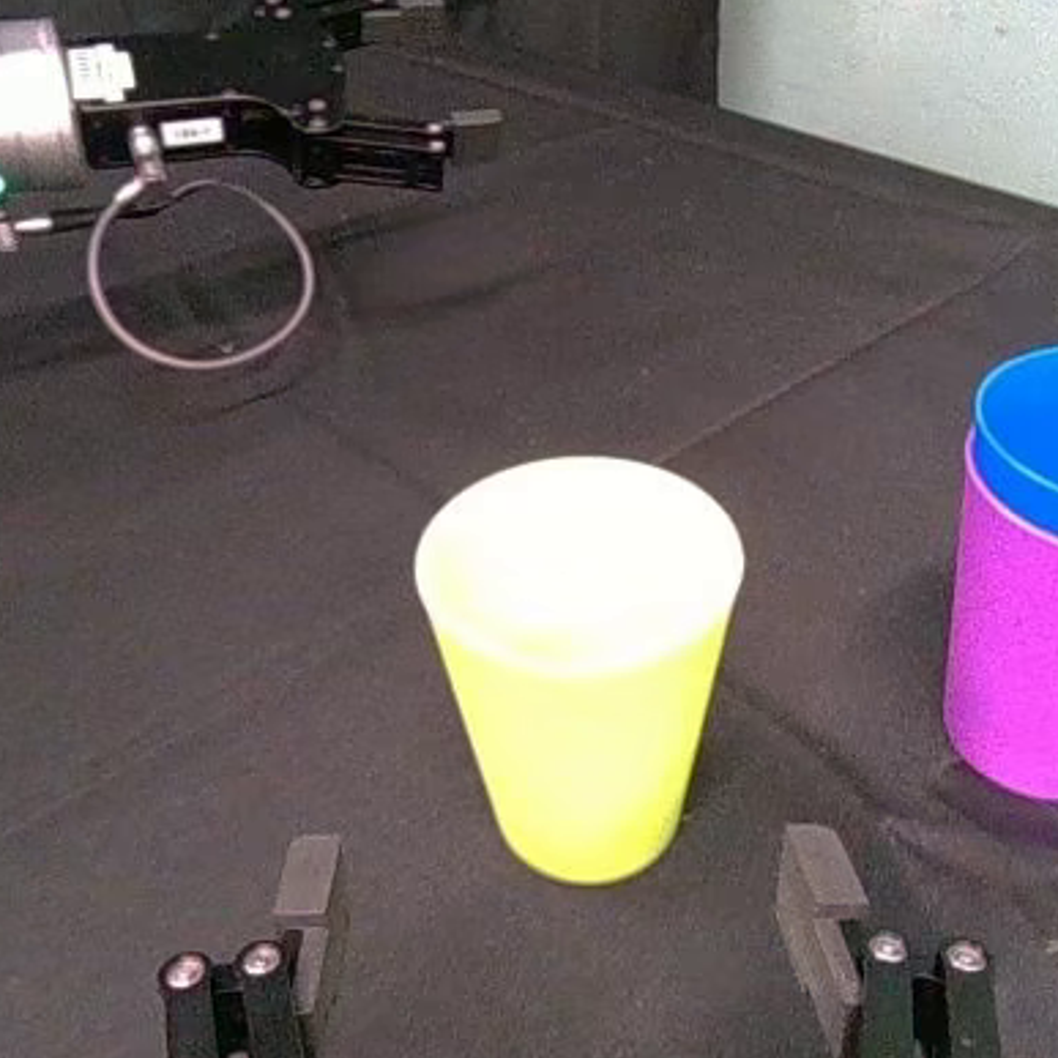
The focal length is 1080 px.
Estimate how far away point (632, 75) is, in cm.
89.0
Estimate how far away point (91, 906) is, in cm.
25.1
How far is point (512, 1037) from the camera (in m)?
0.22
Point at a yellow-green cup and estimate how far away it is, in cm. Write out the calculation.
Pixel: (578, 580)
Opposite edges: (543, 461), (672, 838)
Apparent span = sqrt((672 - 543)^2 + (838 - 461)^2) = 398 px
Actual span: about 9.0 cm
Distance = focal length * actual span / apparent span = 1080 * 9.0 / 398 = 24.4 cm
